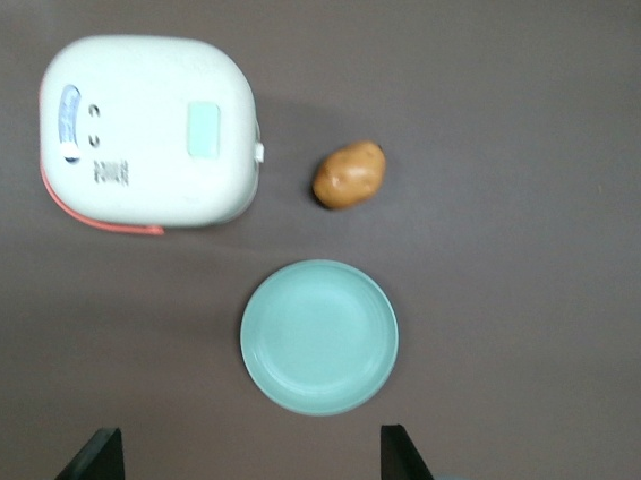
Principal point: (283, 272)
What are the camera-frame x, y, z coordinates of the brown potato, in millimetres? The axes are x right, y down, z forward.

(76, -110, 497)

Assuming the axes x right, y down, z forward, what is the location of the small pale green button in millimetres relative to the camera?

(-66, -133, 364)

